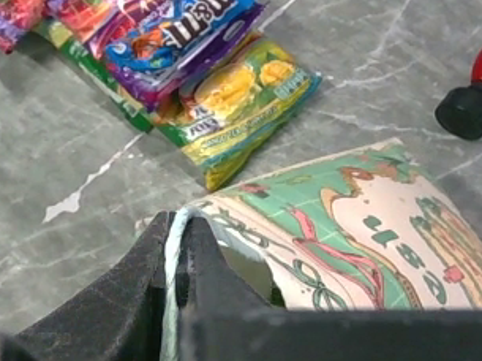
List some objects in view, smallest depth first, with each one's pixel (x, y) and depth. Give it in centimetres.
purple candy bag: [149, 89]; 48.9 cm
yellow snack bag: [218, 117]; 49.8 cm

